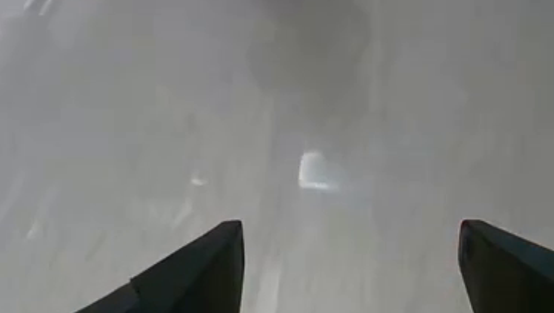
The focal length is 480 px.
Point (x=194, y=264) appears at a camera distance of 0.081 metres.
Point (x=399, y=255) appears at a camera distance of 0.279 metres.
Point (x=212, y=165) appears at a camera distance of 0.336 metres.
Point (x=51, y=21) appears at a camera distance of 0.454 metres.
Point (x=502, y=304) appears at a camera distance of 0.085 metres.
